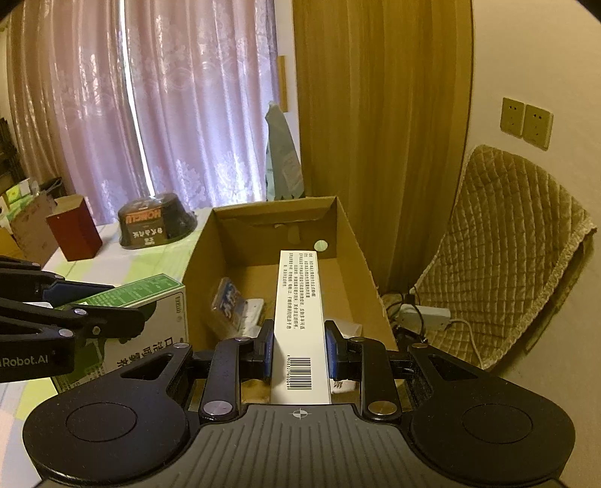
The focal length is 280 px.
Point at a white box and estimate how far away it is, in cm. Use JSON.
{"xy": [299, 368], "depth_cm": 10.8}
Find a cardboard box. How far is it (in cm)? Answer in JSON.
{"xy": [159, 295], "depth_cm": 16.6}
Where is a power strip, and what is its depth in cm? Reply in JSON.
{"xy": [437, 319], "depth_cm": 72.3}
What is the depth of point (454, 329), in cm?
71.5
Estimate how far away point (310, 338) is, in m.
0.121
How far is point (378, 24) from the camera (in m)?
0.477
